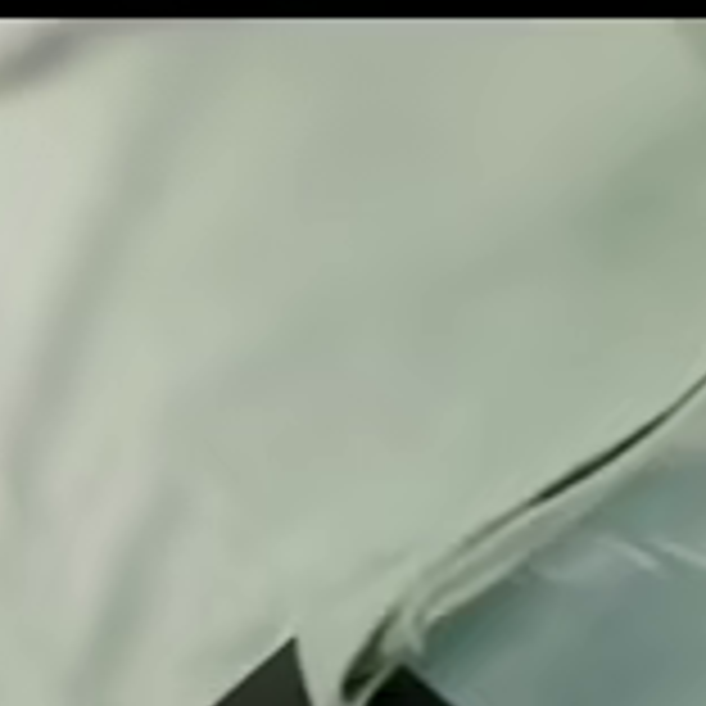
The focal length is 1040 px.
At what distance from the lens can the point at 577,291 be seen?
22.2 cm

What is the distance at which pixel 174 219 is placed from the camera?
287 millimetres

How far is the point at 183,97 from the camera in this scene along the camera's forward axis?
0.273 meters

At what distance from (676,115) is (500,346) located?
63 mm

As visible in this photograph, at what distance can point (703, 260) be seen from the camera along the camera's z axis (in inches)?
8.03

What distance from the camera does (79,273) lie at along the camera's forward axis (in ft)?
1.020

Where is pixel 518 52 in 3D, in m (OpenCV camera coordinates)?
(0.033, -0.059, 0.214)

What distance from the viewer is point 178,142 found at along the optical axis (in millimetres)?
279

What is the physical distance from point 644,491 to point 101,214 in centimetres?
17.1

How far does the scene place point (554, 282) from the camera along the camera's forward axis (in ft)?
0.738

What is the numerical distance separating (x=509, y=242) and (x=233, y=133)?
0.264 ft

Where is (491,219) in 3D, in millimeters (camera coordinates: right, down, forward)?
(30, -29, 229)

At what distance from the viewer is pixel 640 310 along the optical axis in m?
0.215

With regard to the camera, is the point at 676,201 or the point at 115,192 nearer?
the point at 676,201

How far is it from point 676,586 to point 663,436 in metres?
0.035

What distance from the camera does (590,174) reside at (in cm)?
21.2

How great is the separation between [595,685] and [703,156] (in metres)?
0.124

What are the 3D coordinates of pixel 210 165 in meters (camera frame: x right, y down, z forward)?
(-0.037, -0.049, 0.274)
